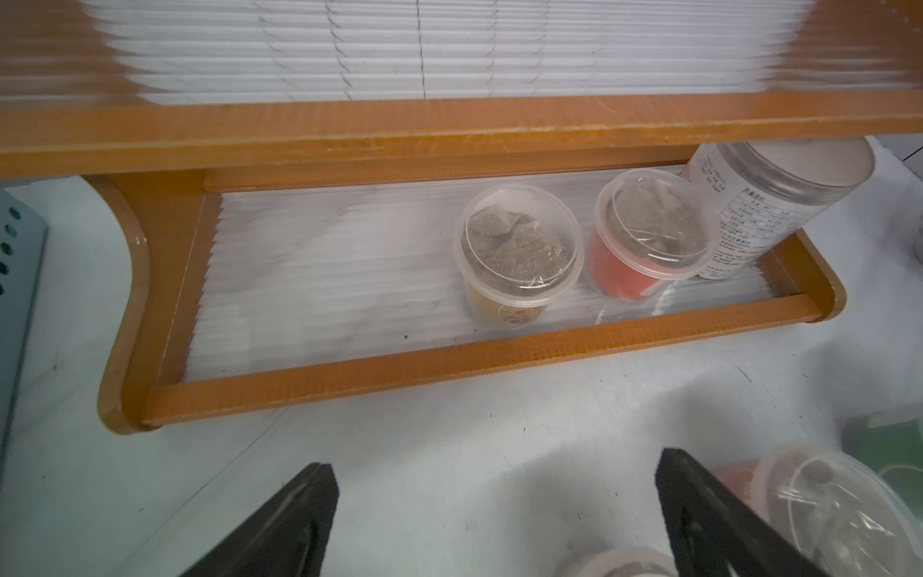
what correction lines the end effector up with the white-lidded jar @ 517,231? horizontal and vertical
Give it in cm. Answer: Right by 2.7 centimeters, up by 2.9 centimeters.
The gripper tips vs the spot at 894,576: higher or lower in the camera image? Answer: Higher.
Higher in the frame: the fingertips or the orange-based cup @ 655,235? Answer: The orange-based cup @ 655,235.
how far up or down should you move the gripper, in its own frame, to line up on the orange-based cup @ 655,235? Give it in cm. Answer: Up by 2.5 centimeters.
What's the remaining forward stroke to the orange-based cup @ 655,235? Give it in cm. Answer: 13.0 centimeters.
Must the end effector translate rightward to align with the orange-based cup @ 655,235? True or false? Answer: True.
